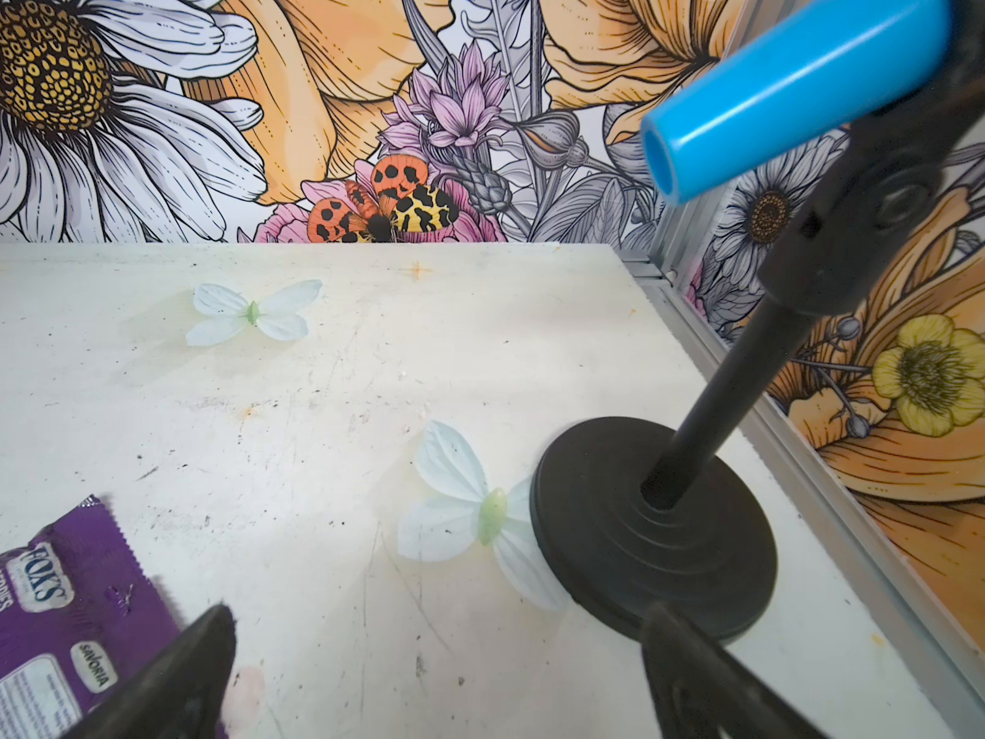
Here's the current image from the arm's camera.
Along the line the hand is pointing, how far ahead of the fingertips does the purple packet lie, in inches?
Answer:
around 1.4in
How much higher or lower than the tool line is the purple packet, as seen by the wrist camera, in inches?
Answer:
2.2in down
